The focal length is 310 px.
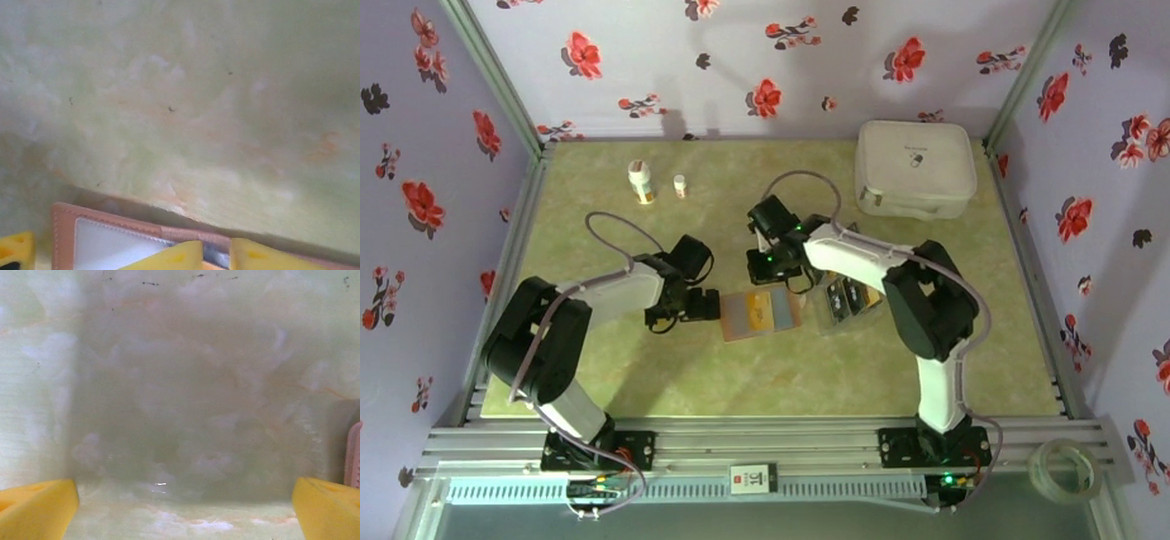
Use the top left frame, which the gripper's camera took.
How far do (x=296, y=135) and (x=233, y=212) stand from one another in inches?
1.64

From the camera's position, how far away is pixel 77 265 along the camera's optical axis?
165mm

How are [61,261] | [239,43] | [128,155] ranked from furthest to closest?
[61,261] → [128,155] → [239,43]

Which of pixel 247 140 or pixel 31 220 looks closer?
pixel 247 140

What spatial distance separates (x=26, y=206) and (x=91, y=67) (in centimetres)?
8.6

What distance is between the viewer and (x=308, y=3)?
11.0 cm

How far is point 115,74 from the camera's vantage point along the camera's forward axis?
14.5 centimetres

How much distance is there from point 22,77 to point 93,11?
53 millimetres

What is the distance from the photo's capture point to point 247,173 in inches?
4.99

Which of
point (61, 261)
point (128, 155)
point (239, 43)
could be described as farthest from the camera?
point (61, 261)

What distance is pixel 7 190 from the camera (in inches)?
7.10

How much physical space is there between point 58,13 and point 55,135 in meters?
0.06

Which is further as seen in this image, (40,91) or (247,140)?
(40,91)

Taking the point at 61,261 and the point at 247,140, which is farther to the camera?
the point at 61,261

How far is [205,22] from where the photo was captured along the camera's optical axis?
0.13 metres

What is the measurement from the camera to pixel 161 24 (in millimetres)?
134

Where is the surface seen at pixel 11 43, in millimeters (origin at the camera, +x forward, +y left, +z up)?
(167, 86, 47)

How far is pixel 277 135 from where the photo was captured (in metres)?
0.12

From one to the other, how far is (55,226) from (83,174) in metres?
0.03

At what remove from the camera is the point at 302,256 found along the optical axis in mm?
122

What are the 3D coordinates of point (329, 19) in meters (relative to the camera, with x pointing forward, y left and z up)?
(0.108, -0.055, 0.042)

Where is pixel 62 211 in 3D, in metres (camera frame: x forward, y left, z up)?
(0.165, 0.059, -0.039)

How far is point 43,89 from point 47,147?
0.03 meters
